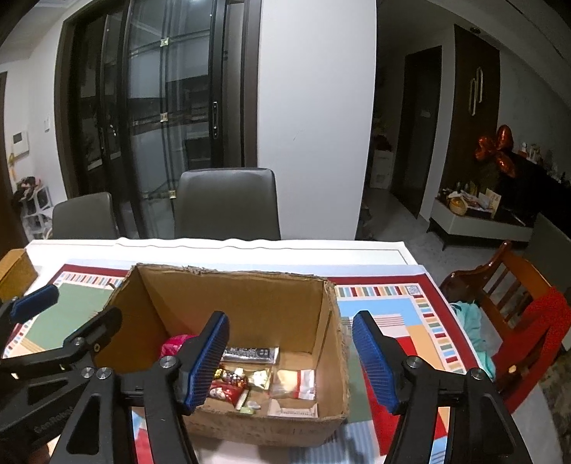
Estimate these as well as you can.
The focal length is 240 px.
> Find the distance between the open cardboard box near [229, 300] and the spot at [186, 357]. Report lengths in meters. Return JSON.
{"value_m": 0.187}
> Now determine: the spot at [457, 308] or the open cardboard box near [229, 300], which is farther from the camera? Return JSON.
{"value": "spot at [457, 308]"}
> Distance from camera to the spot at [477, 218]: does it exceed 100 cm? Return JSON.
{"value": true}
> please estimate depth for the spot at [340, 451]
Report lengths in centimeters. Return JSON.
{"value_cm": 17.9}
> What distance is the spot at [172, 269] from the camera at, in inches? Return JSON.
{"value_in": 9.7}
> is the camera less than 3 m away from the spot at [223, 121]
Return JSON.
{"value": true}
